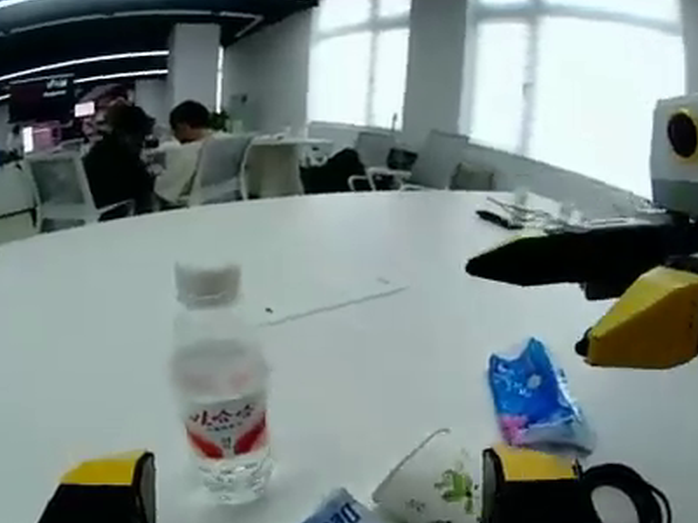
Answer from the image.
<question>If image x increased to the left instead, would the x of the paper cup minus the x of the bottle at (218, 366) be negative or positive?</question>
<answer>negative</answer>
<question>Looking from the camera, should the label 'the blue packet at (540, 417) is on the left of the paper cup' be rejected?</question>
<answer>yes</answer>
<question>Does reaching the paper cup with the camera take a longer move than reaching the blue packet at (540, 417)?</question>
<answer>no</answer>
<question>If a wiper moved leftward across the whole photo, which would it pass later, the blue packet at (540, 417) or the bottle at (218, 366)?</question>
<answer>the bottle</answer>
<question>If a loop walks image rows from top to bottom, which of the paper cup or the bottle at (218, 366) does it hit last?</question>
<answer>the paper cup</answer>
